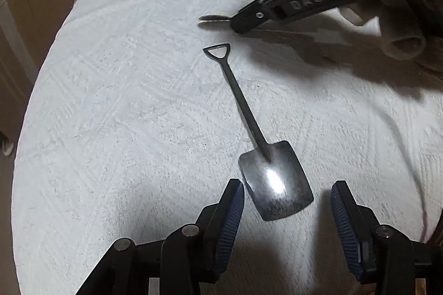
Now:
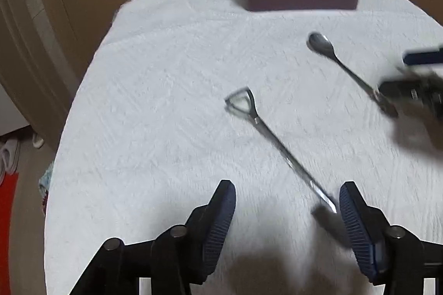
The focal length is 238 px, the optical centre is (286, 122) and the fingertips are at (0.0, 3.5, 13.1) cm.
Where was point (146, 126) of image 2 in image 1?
[109, 87]
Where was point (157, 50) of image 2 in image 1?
[119, 19]
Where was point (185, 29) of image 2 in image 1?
out of view
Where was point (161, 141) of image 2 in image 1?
[124, 98]
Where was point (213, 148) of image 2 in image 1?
[178, 97]
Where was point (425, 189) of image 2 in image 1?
[405, 126]
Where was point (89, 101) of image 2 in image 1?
[51, 76]
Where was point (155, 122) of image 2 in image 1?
[118, 82]
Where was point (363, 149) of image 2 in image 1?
[335, 89]
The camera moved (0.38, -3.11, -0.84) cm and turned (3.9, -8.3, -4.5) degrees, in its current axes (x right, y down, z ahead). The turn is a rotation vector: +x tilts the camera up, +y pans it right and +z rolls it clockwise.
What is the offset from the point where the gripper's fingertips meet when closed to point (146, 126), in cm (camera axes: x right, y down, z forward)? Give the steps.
Match in image 1: (109, 87)
Lens distortion: too large to triangulate
Depth ≈ 18.2 cm
Right of the camera ≈ -12.2 cm
Down from the camera ≈ 0.4 cm
From the fingertips = (right, down, depth) − fingertips = (-12.2, 0.4, 18.2) − (0.0, 3.5, 13.1) = (-12.2, -3.1, 5.1) cm
Is that point where the fingertips would close? no
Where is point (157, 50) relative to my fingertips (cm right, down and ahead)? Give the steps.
Match in image 1: (119, 19)
Lens distortion: too large to triangulate
Depth ≈ 25.2 cm
Right of the camera ≈ -15.8 cm
Down from the camera ≈ -8.9 cm
From the fingertips = (right, down, depth) − fingertips = (-15.8, -8.9, 25.2) − (0.0, 3.5, 13.1) = (-15.8, -12.4, 12.1) cm
Is that point where the fingertips would close? no
